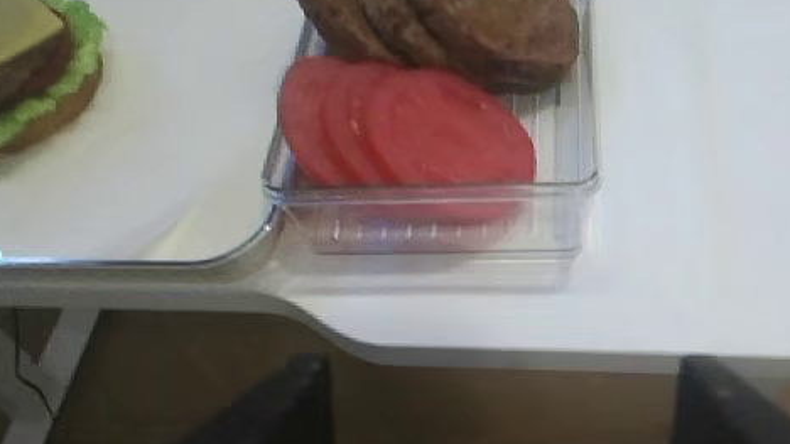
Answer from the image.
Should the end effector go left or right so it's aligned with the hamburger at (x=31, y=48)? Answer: Left
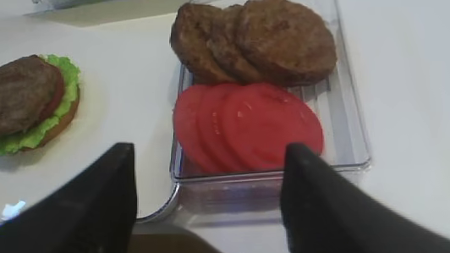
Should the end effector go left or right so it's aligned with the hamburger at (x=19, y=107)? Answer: Left
